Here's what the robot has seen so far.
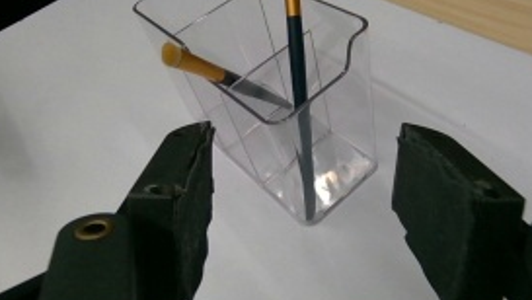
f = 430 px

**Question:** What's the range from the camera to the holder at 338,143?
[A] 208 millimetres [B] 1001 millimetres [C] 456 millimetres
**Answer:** A

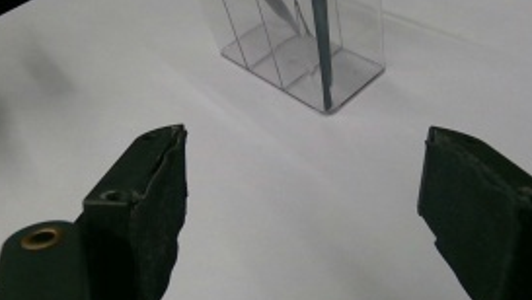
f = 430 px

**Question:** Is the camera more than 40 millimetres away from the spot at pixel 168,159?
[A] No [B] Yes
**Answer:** B

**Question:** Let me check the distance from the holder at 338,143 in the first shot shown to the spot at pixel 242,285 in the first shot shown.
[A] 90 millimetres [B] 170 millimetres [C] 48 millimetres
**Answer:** A

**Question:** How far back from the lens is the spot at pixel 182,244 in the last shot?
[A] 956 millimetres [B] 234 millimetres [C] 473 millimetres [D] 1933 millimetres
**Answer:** B

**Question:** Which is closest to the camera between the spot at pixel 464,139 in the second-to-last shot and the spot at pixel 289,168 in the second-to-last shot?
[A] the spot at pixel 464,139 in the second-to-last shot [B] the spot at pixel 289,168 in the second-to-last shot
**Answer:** B

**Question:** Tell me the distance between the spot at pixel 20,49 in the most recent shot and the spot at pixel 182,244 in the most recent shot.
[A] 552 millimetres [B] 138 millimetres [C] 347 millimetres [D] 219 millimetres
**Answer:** C

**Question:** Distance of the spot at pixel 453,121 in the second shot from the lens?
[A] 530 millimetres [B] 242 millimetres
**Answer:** B

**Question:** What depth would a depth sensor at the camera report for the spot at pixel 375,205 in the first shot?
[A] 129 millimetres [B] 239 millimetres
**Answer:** B

